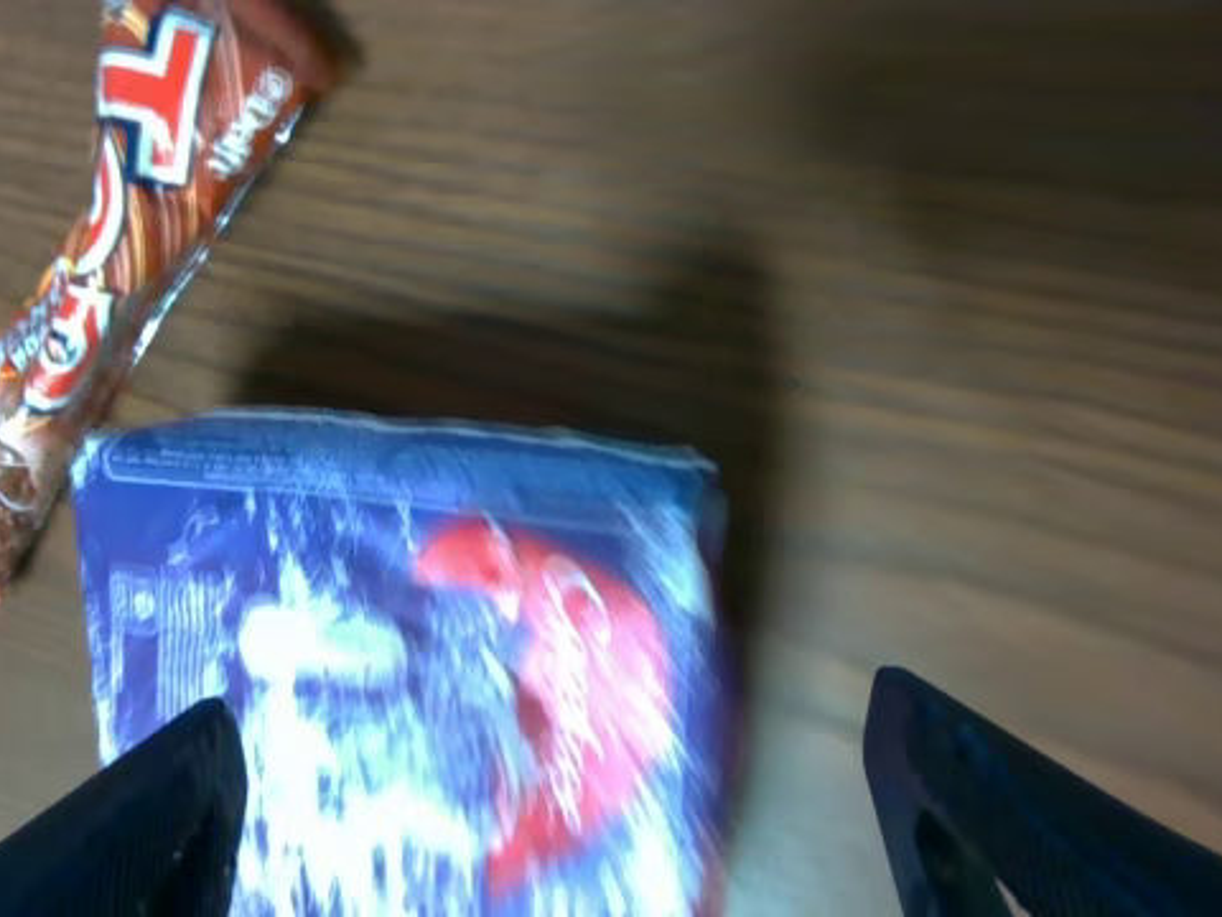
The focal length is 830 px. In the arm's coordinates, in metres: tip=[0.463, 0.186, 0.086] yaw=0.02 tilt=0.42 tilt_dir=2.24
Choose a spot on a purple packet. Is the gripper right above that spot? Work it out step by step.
Purple packet: pixel (418, 584)
Where the gripper would land: (586, 669)
Gap right in the picture ≈ -0.027 m
Gap up in the picture ≈ 0.012 m
Picture right, in the arm's axes = (cos(yaw), sin(yaw)) = (cos(0.02), sin(0.02)) = (1.000, 0.020)
Picture up, in the arm's axes = (-sin(yaw), cos(yaw)) = (-0.020, 1.000)
Move = gap right × picture right + gap up × picture up = -0.027 × (1.000, 0.020) + 0.012 × (-0.020, 1.000) = (-0.027, 0.011) m
New position = tip + move = (0.463, 0.186) + (-0.027, 0.011) = (0.436, 0.197) m
Distance to move = √((-0.027)² + 0.011²) = 0.029 m
Lined up (within 0.02 m)? 0.029 ≥ 0.02, so no
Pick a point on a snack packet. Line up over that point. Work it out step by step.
Snack packet: pixel (215, 64)
Where the gripper would land: (586, 669)
Gap right in the picture ≈ -0.080 m
Gap up in the picture ≈ 0.105 m
Picture right, in the arm's axes = (cos(yaw), sin(yaw)) = (cos(0.02), sin(0.02)) = (1.000, 0.020)
Picture up, in the arm's axes = (-sin(yaw), cos(yaw)) = (-0.020, 1.000)
Move = gap right × picture right + gap up × picture up = -0.080 × (1.000, 0.020) + 0.105 × (-0.020, 1.000) = (-0.082, 0.103) m
New position = tip + move = (0.463, 0.186) + (-0.082, 0.103) = (0.381, 0.289) m
Distance to move = √((-0.082)² + 0.103²) = 0.132 m
Already lined up (within 0.02 m)? 0.132 ≥ 0.02, so no
